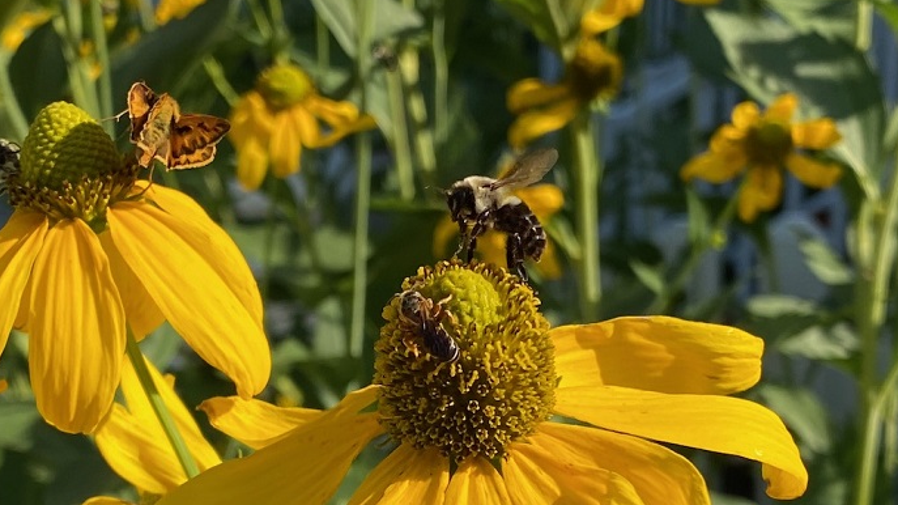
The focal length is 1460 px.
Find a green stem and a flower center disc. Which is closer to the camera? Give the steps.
Green stem: at (587, 212), depth ≈ 34.7 cm
Flower center disc: at (464, 361), depth ≈ 19.5 cm
Comparison: 19.5 < 34.7
Closer to the camera: flower center disc
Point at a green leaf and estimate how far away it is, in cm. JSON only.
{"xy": [809, 80], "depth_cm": 33.6}
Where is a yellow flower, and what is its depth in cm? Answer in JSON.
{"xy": [489, 487], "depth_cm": 18.7}
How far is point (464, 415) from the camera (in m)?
0.192
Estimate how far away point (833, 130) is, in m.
0.327
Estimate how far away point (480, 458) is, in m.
0.193
